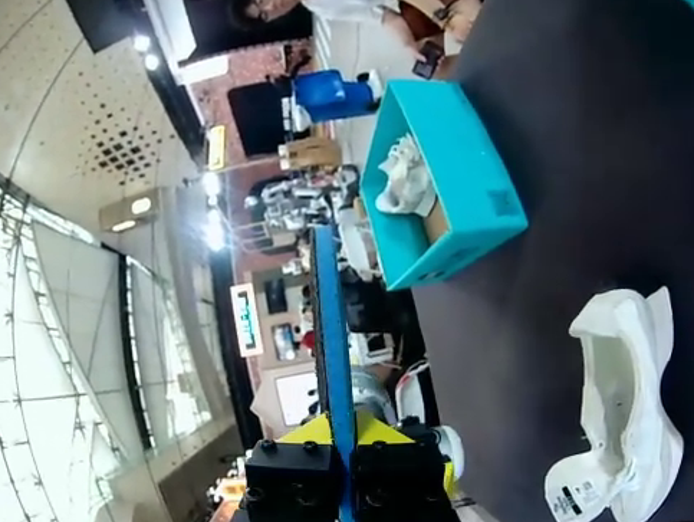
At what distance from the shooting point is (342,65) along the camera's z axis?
3857mm

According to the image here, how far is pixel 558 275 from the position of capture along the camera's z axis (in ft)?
1.132

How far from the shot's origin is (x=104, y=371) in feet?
13.342

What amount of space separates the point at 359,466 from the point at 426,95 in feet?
1.710

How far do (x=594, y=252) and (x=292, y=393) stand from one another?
7.403 metres

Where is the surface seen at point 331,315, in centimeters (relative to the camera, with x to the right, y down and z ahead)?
(-0.5, 1.9, 10.3)

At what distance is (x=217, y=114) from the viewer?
6052 millimetres

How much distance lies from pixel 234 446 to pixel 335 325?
8426 mm

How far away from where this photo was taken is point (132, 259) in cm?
575.7

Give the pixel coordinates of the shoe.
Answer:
(627, 401)

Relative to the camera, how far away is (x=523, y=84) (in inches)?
12.63

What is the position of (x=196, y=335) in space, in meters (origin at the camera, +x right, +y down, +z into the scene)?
(-3.745, 1.755, 6.659)

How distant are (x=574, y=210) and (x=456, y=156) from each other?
185mm

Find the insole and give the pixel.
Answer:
(329, 337)

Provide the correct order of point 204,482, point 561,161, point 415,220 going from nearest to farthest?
point 561,161 → point 415,220 → point 204,482

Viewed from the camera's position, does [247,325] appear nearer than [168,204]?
No

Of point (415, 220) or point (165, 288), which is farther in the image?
point (165, 288)

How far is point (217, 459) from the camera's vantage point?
576.0 cm

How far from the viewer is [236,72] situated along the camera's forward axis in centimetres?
568.3
